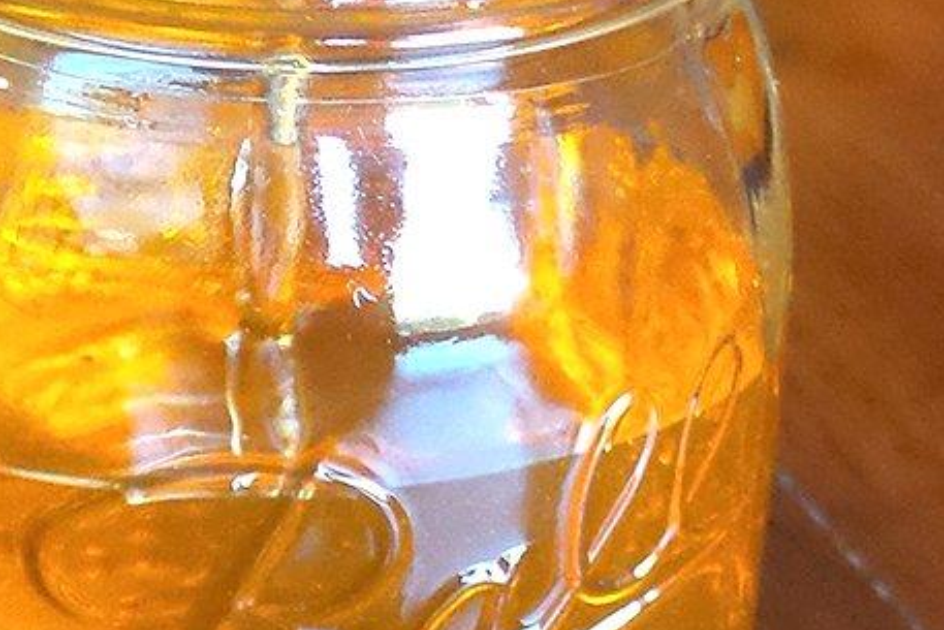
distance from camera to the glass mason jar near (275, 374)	315 mm.
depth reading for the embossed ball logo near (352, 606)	309 mm.
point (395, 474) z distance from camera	310 mm.
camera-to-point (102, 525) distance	308 mm.
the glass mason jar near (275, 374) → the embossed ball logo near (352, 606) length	19 mm.
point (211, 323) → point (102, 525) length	21 mm.
